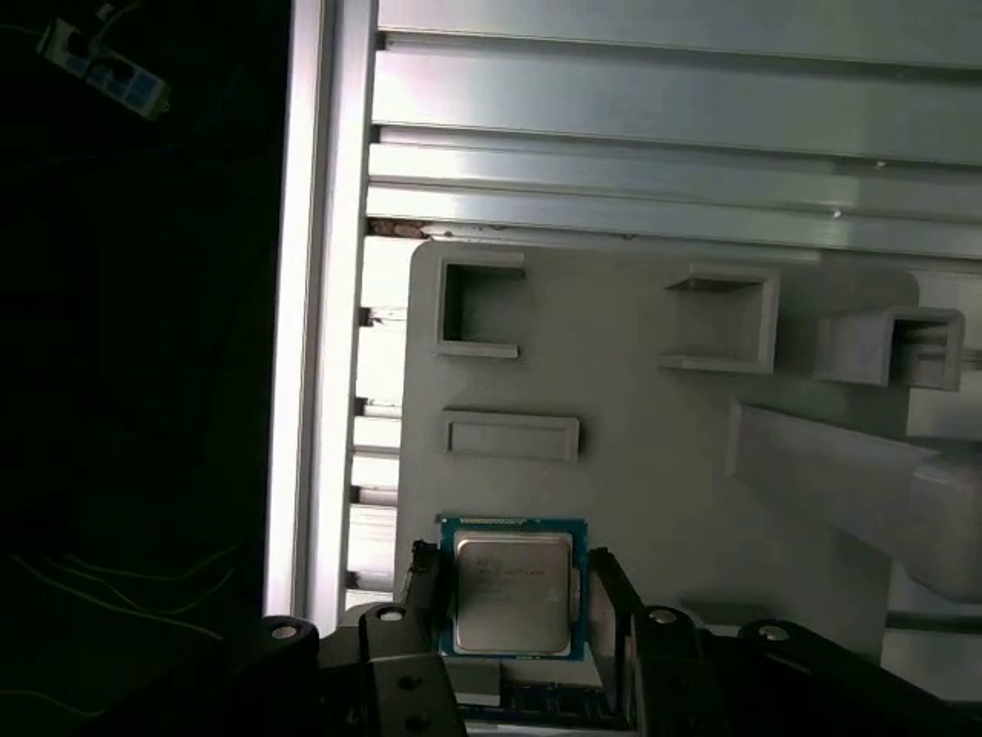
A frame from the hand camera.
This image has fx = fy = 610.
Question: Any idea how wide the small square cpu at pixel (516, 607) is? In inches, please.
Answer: 1.3

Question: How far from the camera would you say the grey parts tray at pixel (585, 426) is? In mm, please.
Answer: 262

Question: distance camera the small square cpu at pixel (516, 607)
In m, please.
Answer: 0.154

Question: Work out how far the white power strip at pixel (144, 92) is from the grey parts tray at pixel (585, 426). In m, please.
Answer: 1.167

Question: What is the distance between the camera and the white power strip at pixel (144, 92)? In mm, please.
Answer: 1071

